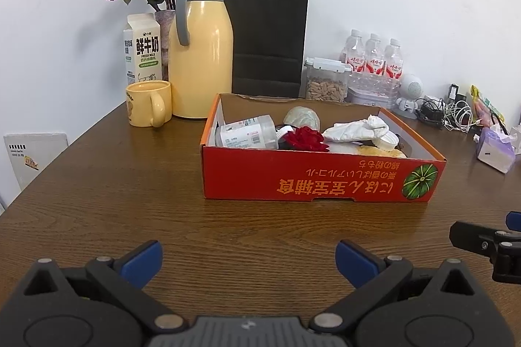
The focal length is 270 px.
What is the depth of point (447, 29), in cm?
61.1
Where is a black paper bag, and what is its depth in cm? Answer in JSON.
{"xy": [266, 11], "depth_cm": 55.9}
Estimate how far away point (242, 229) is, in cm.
28.3
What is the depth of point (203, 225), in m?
0.28
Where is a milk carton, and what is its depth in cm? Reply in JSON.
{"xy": [143, 55], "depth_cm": 55.0}
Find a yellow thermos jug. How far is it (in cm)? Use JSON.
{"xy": [201, 31], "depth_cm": 46.2}
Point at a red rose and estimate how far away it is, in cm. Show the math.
Location: (305, 138)
Edges: (283, 136), (323, 139)
Span in the image = sqrt((323 - 283)^2 + (139 - 136)^2) = 40 px
Actual span: about 5.5 cm
Distance from the camera = focal length * actual span / span in the image = 270 * 5.5 / 40 = 37.1 cm
